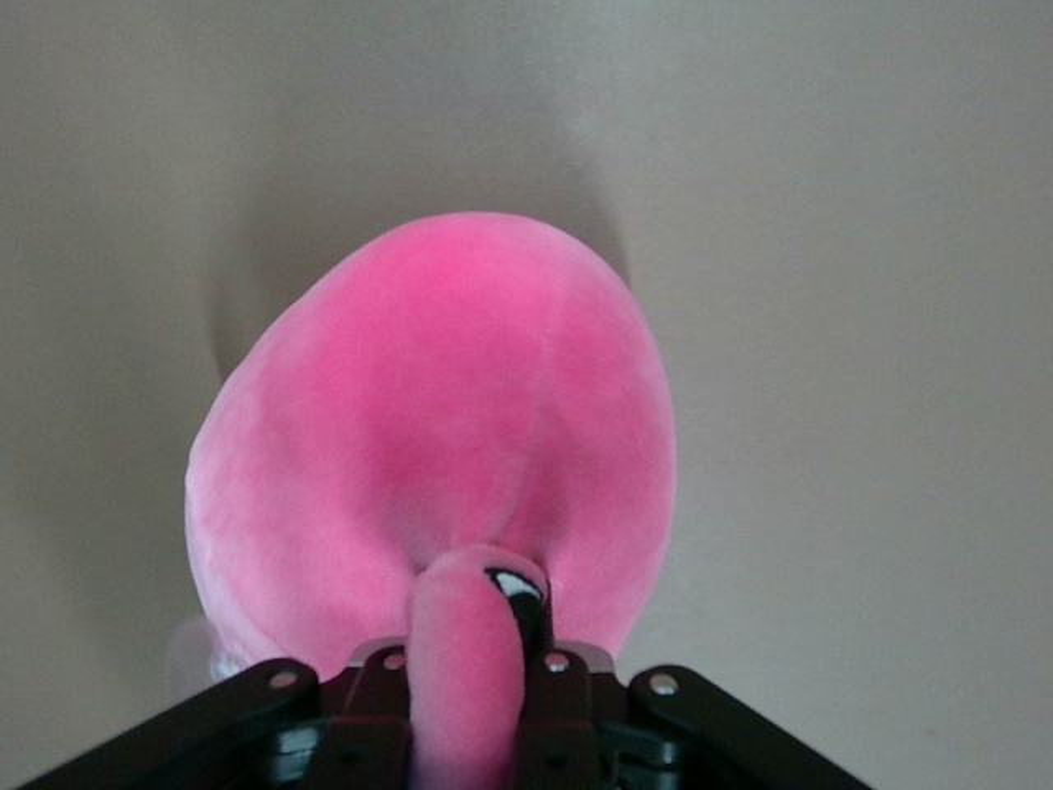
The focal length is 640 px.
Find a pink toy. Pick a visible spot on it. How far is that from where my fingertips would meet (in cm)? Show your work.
Where the fingertips would meet: pixel (491, 643), depth ~ 16.4 cm
Pink toy: pixel (451, 415), depth ~ 16.8 cm
Forward = object depth - fingertip depth = 16.8 - 16.4 = 0.4 cm
Right of the fingertips ~ -1.1 cm
Down from the fingertips ~ -5.9 cm
Total distance = sqrt(forward**2 + right**2 + down**2) = sqrt(0.4**2 + (-1.1)**2 + (-5.9)**2) = 6.0 cm
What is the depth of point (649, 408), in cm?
20.9
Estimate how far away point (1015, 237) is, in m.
0.232
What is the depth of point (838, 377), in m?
0.254
